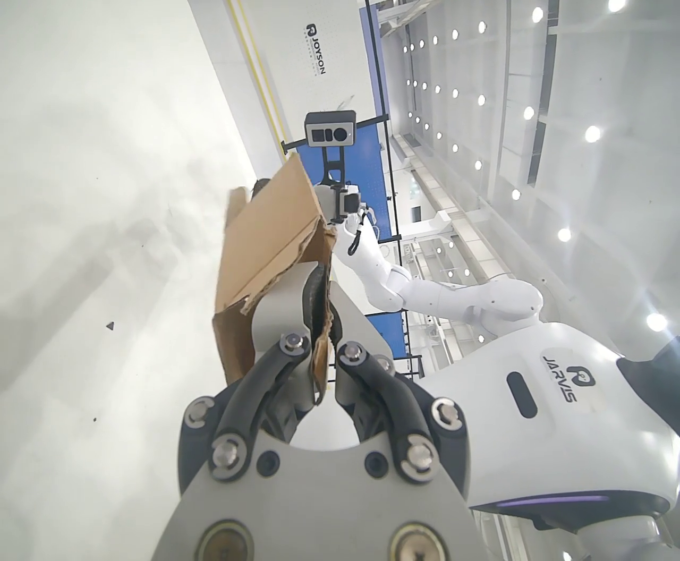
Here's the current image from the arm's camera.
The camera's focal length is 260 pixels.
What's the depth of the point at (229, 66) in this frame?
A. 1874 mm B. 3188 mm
A
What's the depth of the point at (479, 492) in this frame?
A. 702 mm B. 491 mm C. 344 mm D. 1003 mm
C
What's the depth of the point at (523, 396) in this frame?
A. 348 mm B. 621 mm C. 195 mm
A
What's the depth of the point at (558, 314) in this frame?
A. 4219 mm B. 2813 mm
A
